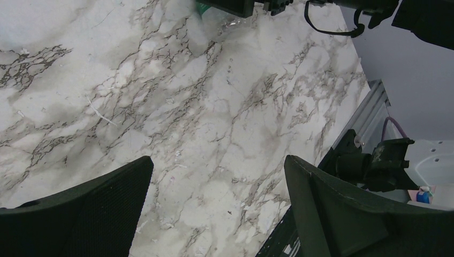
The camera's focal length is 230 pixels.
Give me the side offset to the bottle, measured from the fingertips.
=> I'd say 0.003 meters right.
gripper pushed 0.21 meters where it points... still short of the bottle?
=> Yes
